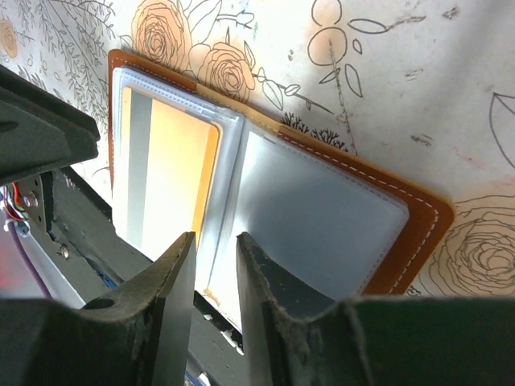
Query: Right or left: which way to slide the gripper toward the brown cover seen at 430,208?
Result: right
